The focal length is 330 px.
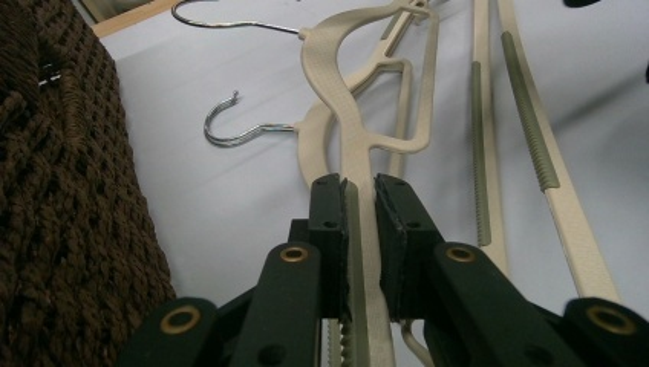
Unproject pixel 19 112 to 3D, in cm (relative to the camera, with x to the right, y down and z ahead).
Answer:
(-11.3, -2.6, 12.2)

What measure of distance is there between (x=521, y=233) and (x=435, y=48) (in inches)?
6.27

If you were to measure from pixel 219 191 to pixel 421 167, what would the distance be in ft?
0.430

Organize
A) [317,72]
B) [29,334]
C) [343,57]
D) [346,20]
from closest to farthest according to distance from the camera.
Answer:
[29,334] → [317,72] → [346,20] → [343,57]

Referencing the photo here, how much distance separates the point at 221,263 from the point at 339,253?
0.429 ft

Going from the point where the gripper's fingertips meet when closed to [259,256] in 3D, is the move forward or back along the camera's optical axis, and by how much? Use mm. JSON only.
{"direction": "forward", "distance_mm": 76}

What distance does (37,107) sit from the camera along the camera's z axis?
0.136 m

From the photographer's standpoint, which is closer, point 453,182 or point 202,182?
point 453,182

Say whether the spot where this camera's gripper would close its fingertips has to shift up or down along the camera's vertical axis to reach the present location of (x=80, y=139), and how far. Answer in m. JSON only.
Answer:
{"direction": "up", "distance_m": 0.027}

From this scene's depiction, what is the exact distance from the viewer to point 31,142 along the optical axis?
12.0cm

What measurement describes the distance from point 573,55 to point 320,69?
199mm

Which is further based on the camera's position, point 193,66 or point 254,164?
point 193,66

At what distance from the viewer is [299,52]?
11.55 inches

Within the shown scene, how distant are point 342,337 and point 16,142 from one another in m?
0.126

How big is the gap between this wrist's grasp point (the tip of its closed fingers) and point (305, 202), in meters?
0.093

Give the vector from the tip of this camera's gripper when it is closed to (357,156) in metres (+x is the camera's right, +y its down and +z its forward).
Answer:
(0.002, -0.016, 0.011)

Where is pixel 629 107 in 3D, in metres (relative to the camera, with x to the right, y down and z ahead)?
(0.189, -0.046, 0.203)

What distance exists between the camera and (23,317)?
80mm

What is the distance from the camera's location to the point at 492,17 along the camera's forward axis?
10.90 inches

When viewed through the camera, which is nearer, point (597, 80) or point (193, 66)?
point (597, 80)

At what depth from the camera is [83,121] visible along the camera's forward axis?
0.577 feet

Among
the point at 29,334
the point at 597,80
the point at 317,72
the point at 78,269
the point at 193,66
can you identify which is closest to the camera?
the point at 29,334

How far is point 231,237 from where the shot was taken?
19.8 centimetres

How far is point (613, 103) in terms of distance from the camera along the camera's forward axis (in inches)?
8.15

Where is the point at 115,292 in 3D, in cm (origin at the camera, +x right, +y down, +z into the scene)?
(-7.7, 4.1, 12.1)

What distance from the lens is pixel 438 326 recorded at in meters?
0.071

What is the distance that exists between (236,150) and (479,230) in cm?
16.6
